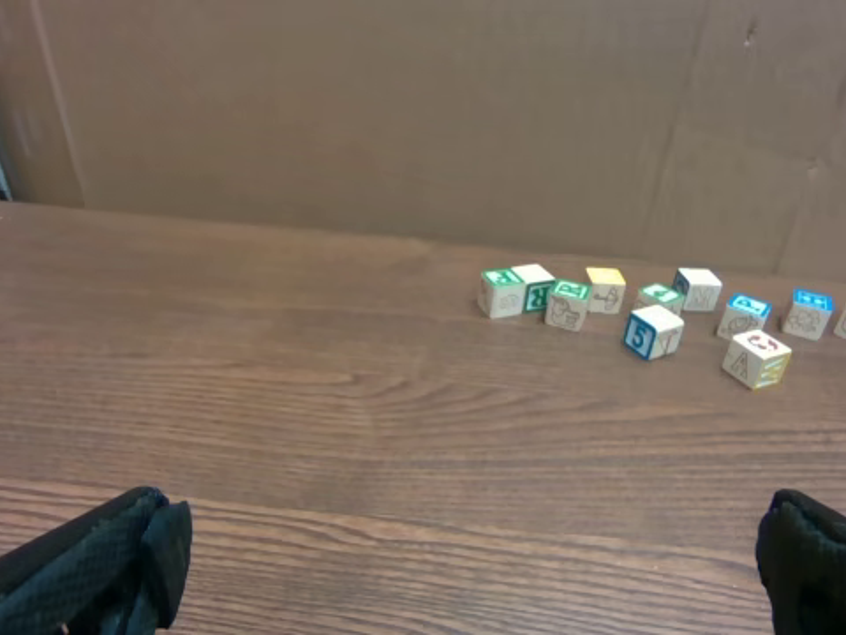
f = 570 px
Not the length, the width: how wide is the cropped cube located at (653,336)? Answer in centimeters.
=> 4.2 centimeters.
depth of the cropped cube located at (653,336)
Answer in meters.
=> 0.437 meters.
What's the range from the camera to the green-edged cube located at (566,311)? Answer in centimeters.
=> 47.2 centimeters.
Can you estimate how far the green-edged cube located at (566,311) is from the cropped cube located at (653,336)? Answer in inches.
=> 2.8 inches.
